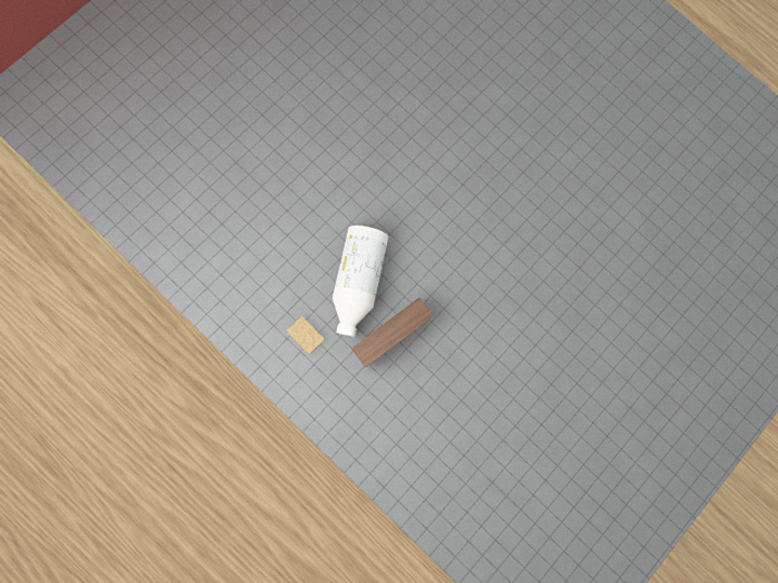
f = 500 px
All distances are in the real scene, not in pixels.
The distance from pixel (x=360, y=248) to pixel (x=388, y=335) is 143mm.
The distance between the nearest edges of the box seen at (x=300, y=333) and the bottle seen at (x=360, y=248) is 30mm.
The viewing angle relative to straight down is 9°.
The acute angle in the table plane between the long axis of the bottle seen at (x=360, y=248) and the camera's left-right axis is 78°.
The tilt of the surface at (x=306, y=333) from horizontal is 0°.
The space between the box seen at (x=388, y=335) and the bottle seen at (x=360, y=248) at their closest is 12mm.
